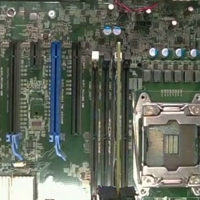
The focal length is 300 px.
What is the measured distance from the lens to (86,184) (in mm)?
300

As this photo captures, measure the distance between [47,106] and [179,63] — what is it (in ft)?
0.461

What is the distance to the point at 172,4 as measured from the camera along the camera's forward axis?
0.940 feet

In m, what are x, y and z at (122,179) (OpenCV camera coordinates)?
(0.023, 0.079, 0.300)

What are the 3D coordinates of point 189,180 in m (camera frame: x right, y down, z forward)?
(0.090, 0.080, 0.298)

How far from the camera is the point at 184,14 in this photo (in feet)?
0.976

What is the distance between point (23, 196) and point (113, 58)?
0.161 meters

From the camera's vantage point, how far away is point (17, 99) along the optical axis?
295 millimetres

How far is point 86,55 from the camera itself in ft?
0.973

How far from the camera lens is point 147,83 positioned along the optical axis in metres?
0.299

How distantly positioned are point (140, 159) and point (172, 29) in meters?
0.135

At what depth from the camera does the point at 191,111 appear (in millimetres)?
296

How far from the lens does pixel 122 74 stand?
29.8 centimetres

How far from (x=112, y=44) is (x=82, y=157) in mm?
117

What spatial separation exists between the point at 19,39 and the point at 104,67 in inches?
3.53

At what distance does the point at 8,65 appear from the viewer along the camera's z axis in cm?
29.5

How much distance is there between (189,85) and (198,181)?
0.097 meters

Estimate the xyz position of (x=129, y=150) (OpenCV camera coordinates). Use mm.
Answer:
(30, 51, 299)
